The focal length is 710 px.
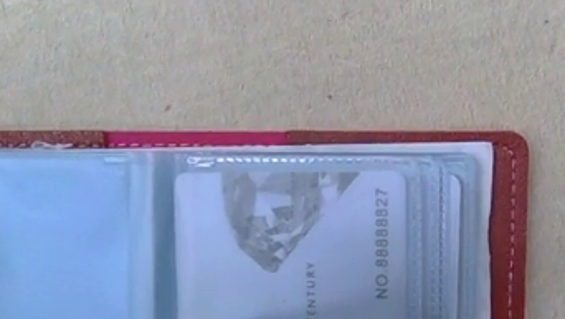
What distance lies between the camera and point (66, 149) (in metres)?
0.180

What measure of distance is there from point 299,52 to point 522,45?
5.4 centimetres

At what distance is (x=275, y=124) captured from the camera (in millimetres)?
178

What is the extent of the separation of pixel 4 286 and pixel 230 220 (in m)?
0.059

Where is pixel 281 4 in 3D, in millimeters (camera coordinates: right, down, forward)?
(1, -37, 178)

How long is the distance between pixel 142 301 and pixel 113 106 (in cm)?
4.9

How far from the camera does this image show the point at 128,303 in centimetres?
17.3

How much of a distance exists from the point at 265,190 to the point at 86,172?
1.73 inches

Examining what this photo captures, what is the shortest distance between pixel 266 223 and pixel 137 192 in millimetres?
32

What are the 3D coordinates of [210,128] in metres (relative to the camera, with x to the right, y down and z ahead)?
(-0.017, -0.007, 0.181)

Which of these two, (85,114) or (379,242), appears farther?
(85,114)

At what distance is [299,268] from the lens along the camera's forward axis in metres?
0.161

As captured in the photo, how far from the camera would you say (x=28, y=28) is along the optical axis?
0.189 metres

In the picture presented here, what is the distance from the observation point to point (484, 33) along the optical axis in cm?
17.0

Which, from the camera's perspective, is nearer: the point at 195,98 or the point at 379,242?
the point at 379,242

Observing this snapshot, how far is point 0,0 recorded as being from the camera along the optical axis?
0.190 m

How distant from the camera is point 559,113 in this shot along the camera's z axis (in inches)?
6.55

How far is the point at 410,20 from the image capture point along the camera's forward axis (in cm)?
17.3

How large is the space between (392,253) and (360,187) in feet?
0.054

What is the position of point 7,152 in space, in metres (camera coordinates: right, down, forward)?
(-0.065, -0.001, 0.180)
